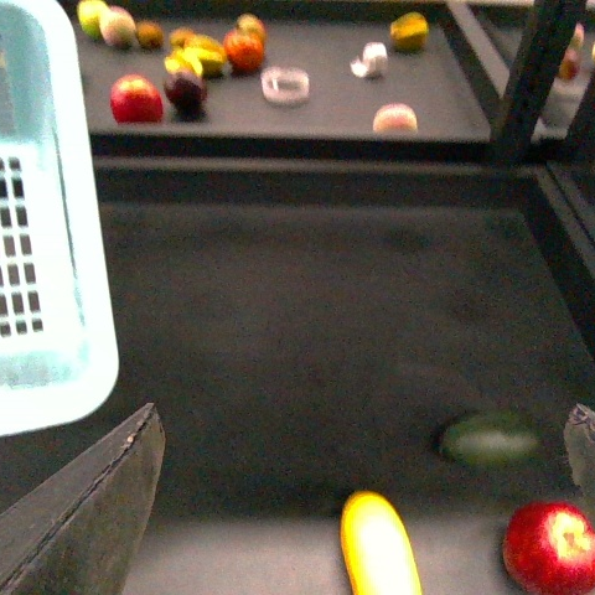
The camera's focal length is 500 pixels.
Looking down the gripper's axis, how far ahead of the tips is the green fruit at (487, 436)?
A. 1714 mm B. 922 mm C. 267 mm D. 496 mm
C.
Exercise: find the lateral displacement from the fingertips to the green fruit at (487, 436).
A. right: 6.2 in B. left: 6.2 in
A.
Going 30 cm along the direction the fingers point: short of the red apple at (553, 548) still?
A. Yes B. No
B.
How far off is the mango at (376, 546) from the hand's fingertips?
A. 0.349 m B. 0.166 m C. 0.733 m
A.
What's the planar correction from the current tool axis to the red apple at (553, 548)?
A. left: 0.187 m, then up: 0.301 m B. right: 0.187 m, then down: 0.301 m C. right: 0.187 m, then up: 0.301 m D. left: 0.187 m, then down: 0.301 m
B.
